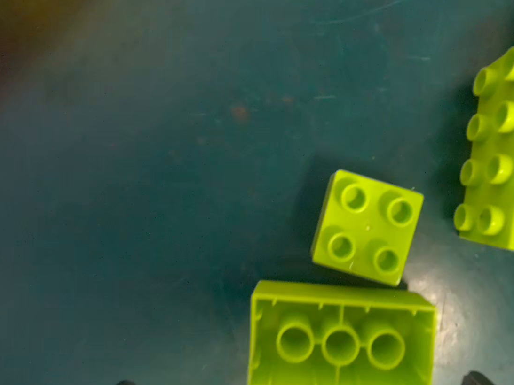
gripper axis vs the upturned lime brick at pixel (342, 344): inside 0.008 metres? no
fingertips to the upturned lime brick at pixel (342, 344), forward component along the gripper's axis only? Looks like 16 millimetres.
